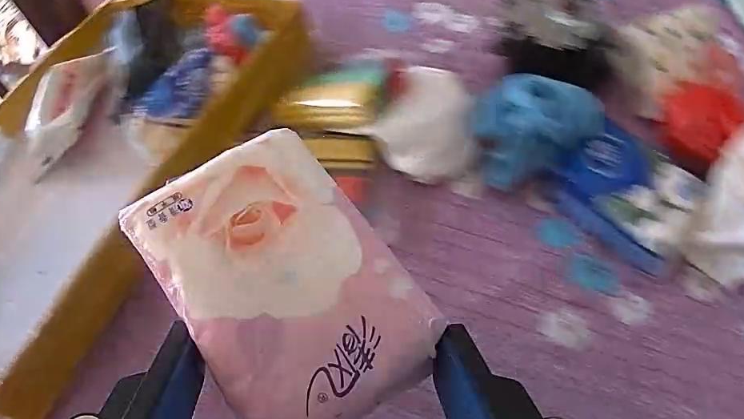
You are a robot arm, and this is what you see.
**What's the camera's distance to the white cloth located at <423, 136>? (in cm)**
~23.0 cm

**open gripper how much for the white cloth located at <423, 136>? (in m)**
~0.050 m

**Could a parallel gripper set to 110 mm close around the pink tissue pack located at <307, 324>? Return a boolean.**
true

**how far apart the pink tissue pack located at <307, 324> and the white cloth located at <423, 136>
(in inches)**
~5.8 in

